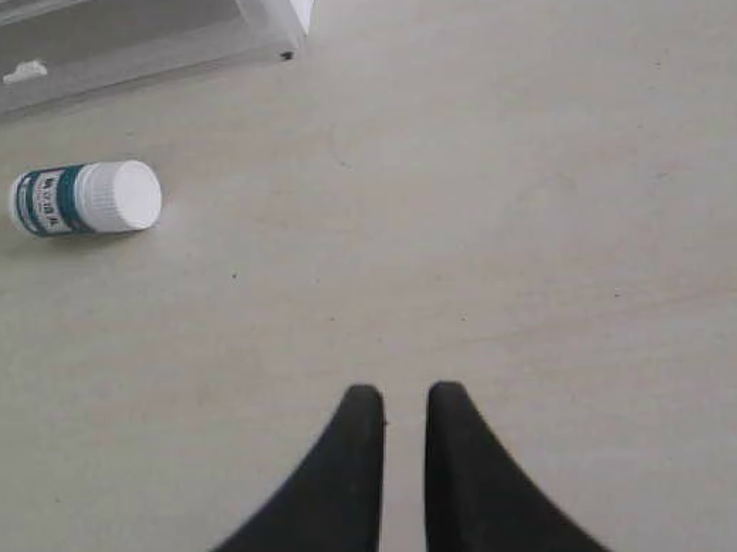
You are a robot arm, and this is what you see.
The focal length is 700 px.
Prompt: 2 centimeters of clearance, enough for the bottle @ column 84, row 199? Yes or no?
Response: no

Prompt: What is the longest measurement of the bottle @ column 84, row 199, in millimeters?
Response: Roughly 77 millimeters.

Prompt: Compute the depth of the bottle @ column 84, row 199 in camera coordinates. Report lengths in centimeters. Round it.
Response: The bottle @ column 84, row 199 sits about 35 centimeters away.

